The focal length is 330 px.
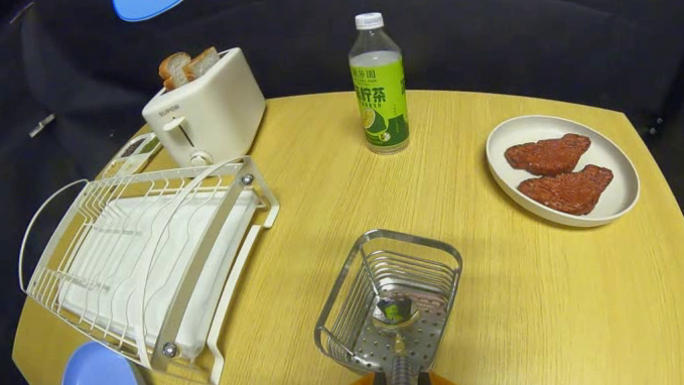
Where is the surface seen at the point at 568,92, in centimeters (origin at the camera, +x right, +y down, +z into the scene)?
(46.8, -28.1, 57.0)

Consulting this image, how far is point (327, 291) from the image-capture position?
1.026 feet

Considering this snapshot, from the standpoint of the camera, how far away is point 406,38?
0.581m

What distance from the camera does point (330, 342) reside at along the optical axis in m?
0.218

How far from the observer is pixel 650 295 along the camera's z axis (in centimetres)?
20.8

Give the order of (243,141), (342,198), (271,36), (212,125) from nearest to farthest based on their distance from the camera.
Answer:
1. (342,198)
2. (212,125)
3. (243,141)
4. (271,36)

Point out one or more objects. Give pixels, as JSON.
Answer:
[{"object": "empty dish rack", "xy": [149, 267]}, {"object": "spoon", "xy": [397, 347]}]

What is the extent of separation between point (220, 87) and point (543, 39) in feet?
1.911

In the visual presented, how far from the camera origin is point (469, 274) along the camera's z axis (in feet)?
0.947

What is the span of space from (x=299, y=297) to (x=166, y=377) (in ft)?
0.629

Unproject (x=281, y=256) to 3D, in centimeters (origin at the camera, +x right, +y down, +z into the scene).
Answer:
(-6.9, 7.9, 36.1)

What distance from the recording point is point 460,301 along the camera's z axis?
27.0 centimetres

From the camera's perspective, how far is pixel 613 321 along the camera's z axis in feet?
0.675

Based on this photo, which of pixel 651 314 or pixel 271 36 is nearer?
pixel 651 314

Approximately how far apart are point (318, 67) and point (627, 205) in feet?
2.076

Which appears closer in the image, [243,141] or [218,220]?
[218,220]

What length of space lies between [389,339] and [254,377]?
0.140 meters

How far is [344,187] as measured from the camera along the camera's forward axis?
42.2 cm
